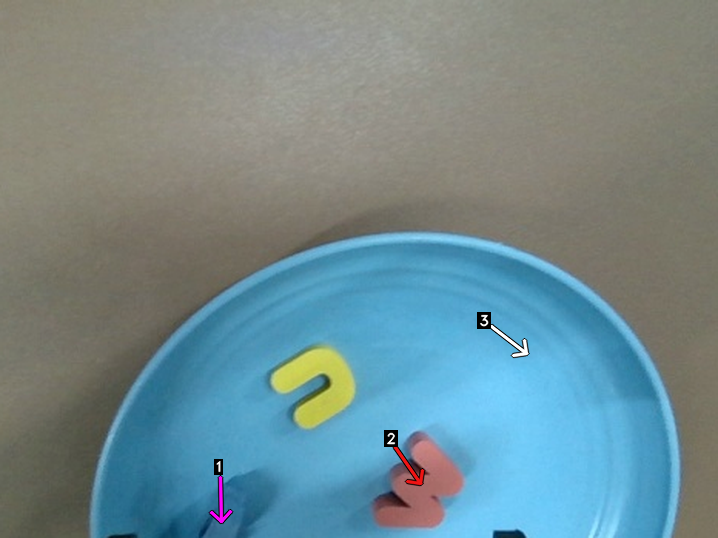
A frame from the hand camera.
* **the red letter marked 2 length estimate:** 32 mm
